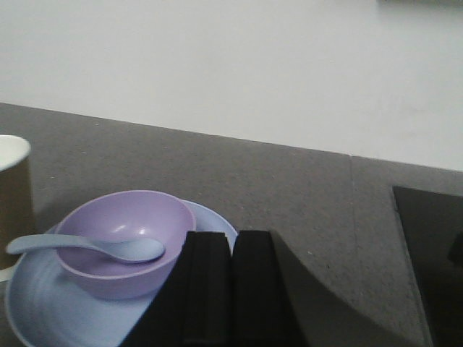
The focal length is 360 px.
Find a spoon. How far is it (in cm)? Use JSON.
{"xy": [139, 249], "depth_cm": 39.3}
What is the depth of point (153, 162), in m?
0.604
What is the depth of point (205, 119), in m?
0.708
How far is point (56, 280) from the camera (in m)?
0.357
